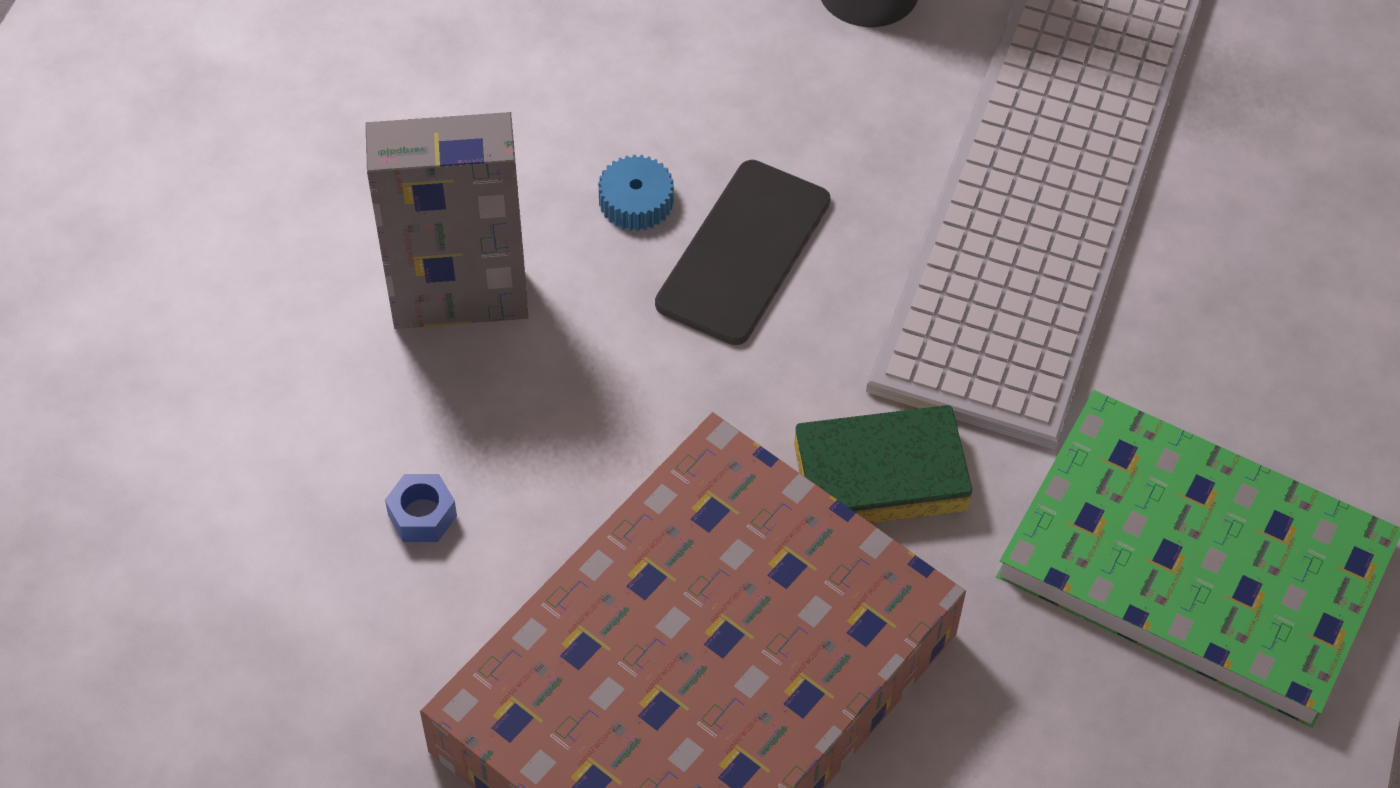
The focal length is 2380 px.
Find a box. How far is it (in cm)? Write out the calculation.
Location: (448, 218)
Opposite edges: (376, 226), (519, 214)
Span in the image = √((519 - 376)² + (226 - 214)²) = 144 px
Physical span ≈ 9.0 cm
Distance from the camera = focal length · physical span / span in the image = 2380 · 9.0 / 144 = 148.8 cm
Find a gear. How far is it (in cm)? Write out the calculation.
Location: (636, 192)
Opposite edges: (599, 192), (673, 192)
Span in the image = 673 - 599 = 74 px
Physical span ≈ 5.1 cm
Distance from the camera = focal length · physical span / span in the image = 2380 · 5.1 / 74 = 164.0 cm
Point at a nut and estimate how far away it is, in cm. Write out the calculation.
Location: (418, 491)
Opposite edges: (387, 508), (455, 508)
Span in the image = 455 - 387 = 68 px
Physical span ≈ 4.3 cm
Distance from the camera = focal length · physical span / span in the image = 2380 · 4.3 / 68 = 150.5 cm
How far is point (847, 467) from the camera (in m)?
1.517
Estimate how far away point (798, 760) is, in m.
1.371
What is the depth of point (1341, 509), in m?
1.508
